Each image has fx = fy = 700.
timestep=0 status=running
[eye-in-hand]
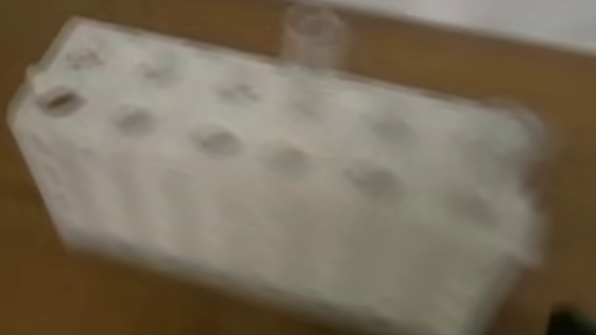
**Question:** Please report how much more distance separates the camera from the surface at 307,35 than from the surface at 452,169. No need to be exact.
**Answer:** 16 centimetres.

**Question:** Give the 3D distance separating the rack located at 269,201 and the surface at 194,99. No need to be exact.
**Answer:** 5 centimetres.

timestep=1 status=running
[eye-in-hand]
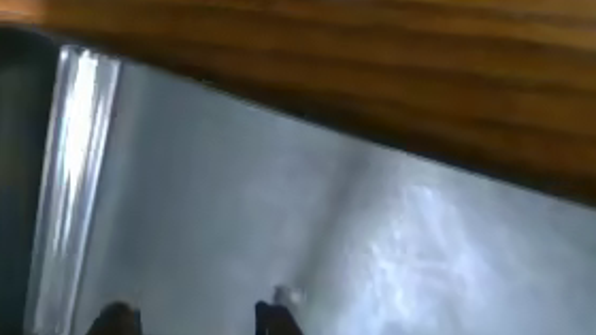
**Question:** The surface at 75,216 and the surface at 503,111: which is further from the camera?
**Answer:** The surface at 75,216.

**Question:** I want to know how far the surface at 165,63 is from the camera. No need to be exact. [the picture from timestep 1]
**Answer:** 20 centimetres.

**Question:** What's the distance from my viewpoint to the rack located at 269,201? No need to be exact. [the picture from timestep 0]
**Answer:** 26 centimetres.

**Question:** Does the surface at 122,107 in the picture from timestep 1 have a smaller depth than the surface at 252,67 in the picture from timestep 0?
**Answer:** Yes.

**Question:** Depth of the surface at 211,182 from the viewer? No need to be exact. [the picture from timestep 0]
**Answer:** 25 centimetres.

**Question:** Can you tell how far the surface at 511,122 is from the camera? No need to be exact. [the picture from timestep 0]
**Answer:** 25 centimetres.

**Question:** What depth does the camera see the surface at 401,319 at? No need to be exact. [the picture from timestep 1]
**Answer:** 20 centimetres.

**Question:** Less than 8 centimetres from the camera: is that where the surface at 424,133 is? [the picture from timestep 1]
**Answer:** No.

